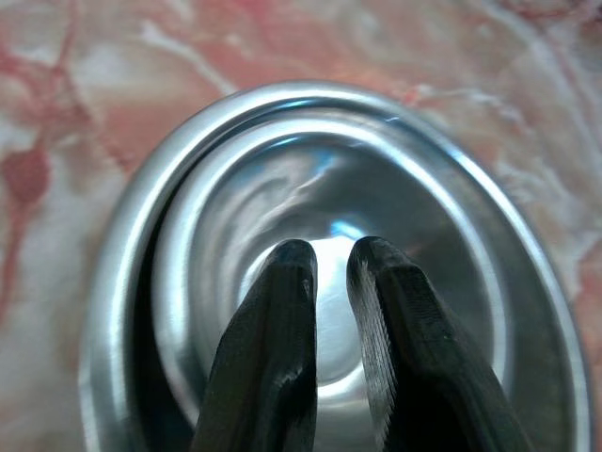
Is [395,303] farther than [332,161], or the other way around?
[332,161]

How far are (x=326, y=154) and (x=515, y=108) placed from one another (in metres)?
0.242

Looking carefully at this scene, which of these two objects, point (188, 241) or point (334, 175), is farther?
point (334, 175)

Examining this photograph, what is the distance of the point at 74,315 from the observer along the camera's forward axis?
11.8 centimetres

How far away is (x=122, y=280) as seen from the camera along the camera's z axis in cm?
8.8

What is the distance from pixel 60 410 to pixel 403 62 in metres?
0.266

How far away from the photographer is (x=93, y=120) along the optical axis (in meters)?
0.147

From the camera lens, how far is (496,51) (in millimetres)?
342

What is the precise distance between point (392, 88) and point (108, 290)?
215 mm

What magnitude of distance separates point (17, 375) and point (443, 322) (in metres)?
0.115

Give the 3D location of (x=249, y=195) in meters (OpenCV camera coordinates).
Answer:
(-0.020, -0.011, 0.136)

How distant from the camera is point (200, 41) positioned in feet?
0.619

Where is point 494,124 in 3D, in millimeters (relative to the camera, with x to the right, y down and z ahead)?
(143, -76, 286)

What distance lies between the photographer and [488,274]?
0.163 meters

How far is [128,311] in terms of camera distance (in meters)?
0.087

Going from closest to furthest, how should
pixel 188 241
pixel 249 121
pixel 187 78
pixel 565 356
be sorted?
pixel 188 241
pixel 249 121
pixel 565 356
pixel 187 78

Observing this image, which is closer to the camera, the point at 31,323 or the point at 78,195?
the point at 31,323

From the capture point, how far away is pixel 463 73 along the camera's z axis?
0.296 metres

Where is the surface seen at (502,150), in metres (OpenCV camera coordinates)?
(0.144, -0.055, 0.276)

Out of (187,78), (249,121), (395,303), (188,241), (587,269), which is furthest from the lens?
(587,269)

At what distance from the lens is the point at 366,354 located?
7.9 cm

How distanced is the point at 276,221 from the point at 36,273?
82 millimetres

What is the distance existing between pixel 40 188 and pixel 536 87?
393 millimetres
